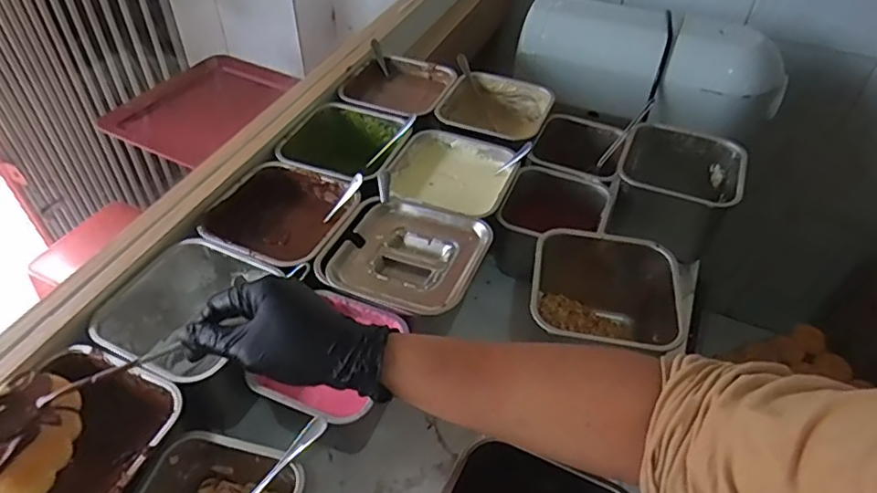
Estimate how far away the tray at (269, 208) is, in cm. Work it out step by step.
Edges: (197, 229), (360, 196)
Actual size ≈ 18.2 cm
Size in pixels = √((360 − 197)² + (229 − 196)²) = 166 px
Focal length ≈ 590 px
Distance from the camera = focal length × actual size ÷ size in pixels = 590 × 18.2 ÷ 166 = 64.7 cm
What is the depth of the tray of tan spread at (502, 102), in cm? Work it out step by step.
Edges: (448, 94), (545, 118)
Actual size ≈ 13.6 cm
Size in pixels = √((545 − 448)² + (118 − 94)²) = 100 px
Distance from the camera = focal length × actual size ÷ size in pixels = 590 × 13.6 ÷ 100 = 80.2 cm
